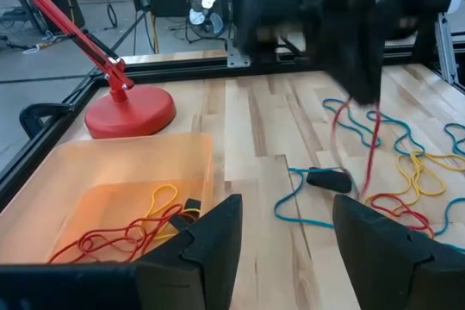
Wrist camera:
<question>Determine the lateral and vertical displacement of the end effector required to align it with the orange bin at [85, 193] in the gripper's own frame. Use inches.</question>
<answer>Shift 9.4 inches to the left and 4.3 inches down.</answer>
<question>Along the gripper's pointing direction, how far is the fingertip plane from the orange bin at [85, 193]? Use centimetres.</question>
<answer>Approximately 22.0 centimetres.</answer>
